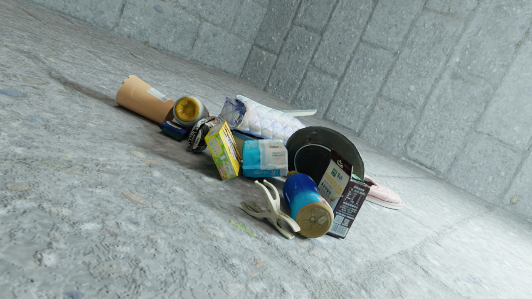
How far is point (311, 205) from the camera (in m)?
0.65
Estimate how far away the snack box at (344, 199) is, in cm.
68.8
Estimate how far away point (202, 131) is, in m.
0.80
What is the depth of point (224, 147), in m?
0.72
